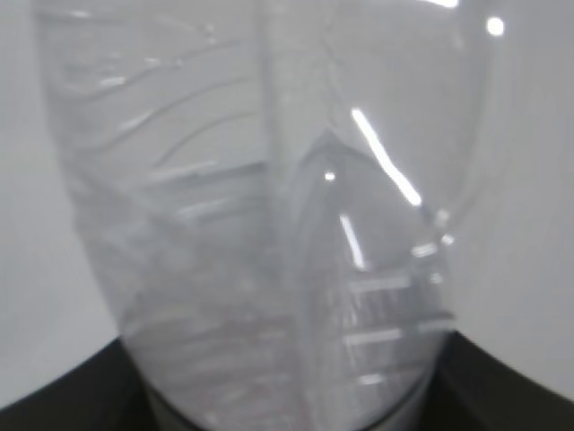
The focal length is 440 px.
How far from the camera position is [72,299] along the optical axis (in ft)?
0.897

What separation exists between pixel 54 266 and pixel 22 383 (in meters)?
0.070

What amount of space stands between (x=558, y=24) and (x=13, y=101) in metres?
0.382

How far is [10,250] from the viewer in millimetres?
271

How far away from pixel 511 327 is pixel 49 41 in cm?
35.4

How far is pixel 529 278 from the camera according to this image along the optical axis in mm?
273

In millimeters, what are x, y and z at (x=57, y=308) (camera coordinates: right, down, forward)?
(-140, 66, 268)

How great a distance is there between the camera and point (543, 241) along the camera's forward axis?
0.279m

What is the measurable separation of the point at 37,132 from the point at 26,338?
0.434ft

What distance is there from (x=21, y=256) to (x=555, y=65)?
37.8cm

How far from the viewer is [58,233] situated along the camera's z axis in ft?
0.919

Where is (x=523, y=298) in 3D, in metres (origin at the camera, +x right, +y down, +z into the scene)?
(0.142, 0.060, 0.269)

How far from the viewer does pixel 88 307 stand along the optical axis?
0.270m

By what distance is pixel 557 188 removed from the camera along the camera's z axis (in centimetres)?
29.0

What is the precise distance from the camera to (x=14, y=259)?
10.71 inches

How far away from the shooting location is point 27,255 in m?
0.274

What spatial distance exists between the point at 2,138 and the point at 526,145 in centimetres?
34.0

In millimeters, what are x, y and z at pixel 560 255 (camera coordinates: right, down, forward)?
(171, 35, 278)
